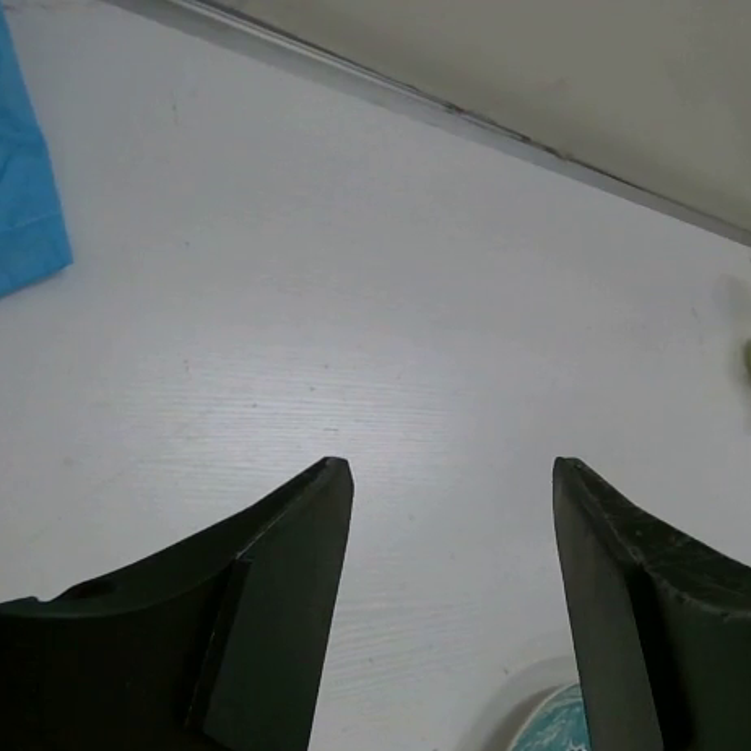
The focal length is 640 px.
* **the cloth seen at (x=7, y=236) fingertip range:** 31.3 centimeters
